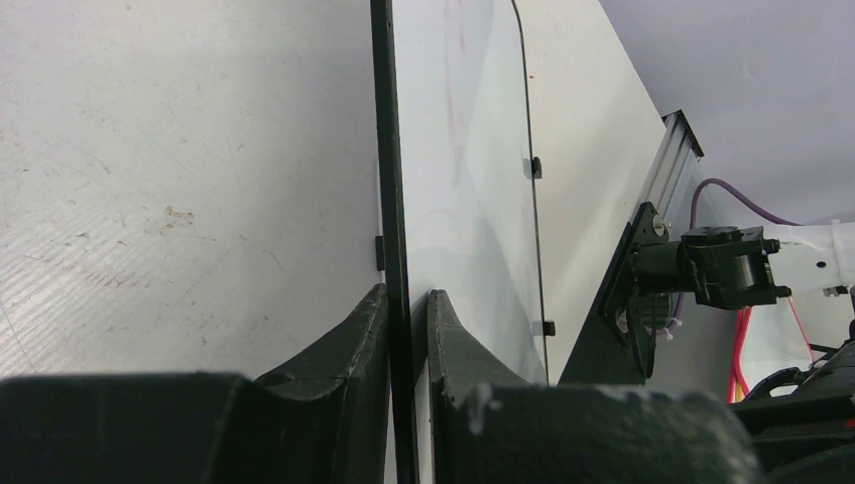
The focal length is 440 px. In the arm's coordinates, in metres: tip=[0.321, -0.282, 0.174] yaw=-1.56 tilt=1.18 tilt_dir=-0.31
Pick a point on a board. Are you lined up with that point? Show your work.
Board: at (454, 111)
Going straight down, the gripper lands at: (265, 310)
Error right in the picture ≈ 0.029 m
Error up in the picture ≈ 0.082 m
Picture right, in the arm's axes = (cos(yaw), sin(yaw)) = (cos(-1.56), sin(-1.56)) = (0.011, -1.000)
Picture up, in the arm's axes = (-sin(yaw), cos(yaw)) = (1.000, 0.011)
Move = error right × picture right + error up × picture up = 0.029 × (0.011, -1.000) + 0.082 × (1.000, 0.011) = (0.082, -0.028) m
New position = tip + move = (0.321, -0.282) + (0.082, -0.028) = (0.403, -0.310) m
Length of the move = √(0.082² + (-0.028)²) = 0.087 m
Lined up (within 0.02 m)? 0.087 ≥ 0.02, so no
